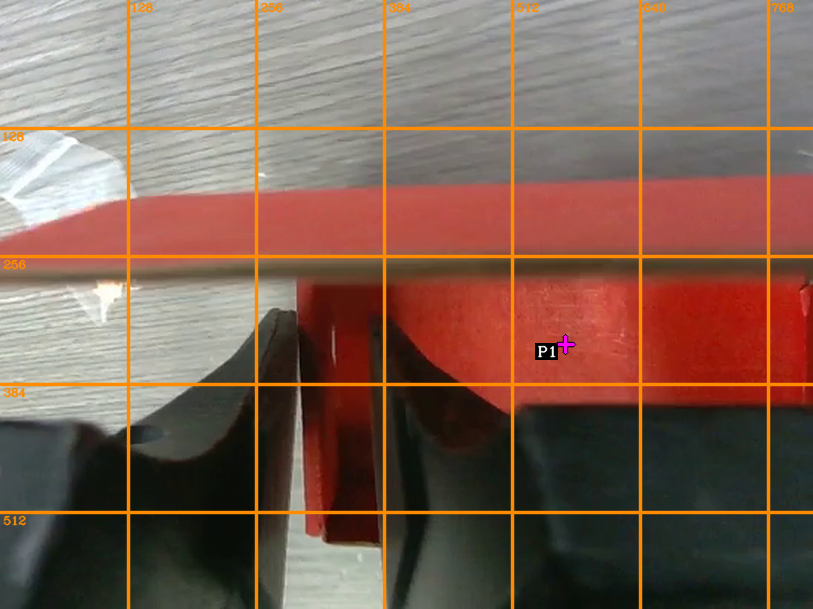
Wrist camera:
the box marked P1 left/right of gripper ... Right.
